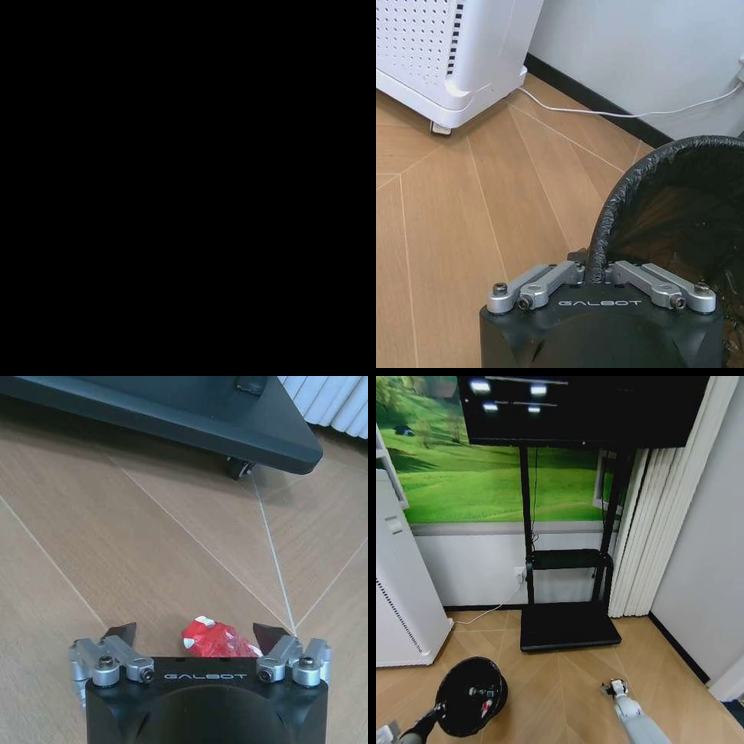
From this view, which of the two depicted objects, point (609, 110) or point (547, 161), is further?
point (609, 110)

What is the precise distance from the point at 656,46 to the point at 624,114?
0.728ft

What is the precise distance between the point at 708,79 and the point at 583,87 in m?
0.38

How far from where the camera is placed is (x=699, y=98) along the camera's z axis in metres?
0.89

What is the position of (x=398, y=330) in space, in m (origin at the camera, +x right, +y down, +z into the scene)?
(-0.210, 0.190, 0.397)

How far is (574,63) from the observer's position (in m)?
0.98

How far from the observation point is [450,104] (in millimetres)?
579

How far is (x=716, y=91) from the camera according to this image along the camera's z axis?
0.86 meters

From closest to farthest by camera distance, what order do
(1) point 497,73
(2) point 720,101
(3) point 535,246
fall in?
1. (3) point 535,246
2. (1) point 497,73
3. (2) point 720,101

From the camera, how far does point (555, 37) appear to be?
37.81 inches

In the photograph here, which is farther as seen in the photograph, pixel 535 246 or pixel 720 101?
pixel 720 101

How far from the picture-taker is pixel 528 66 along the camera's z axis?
1037 millimetres

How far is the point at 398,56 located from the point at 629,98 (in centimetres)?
66.5

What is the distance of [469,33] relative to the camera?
501 millimetres

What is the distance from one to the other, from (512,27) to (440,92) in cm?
19.0

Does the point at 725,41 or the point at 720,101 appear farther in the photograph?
the point at 720,101

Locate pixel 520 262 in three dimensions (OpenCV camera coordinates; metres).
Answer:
(-0.069, 0.139, 0.533)

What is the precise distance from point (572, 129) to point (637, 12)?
370 mm

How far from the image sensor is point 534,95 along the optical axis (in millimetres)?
959

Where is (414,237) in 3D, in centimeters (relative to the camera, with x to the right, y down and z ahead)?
(-23.3, 8.6, 49.2)

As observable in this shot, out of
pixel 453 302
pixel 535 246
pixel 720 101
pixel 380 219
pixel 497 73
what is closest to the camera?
pixel 453 302

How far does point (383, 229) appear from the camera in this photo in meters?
0.48

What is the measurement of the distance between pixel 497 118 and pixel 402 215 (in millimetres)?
380
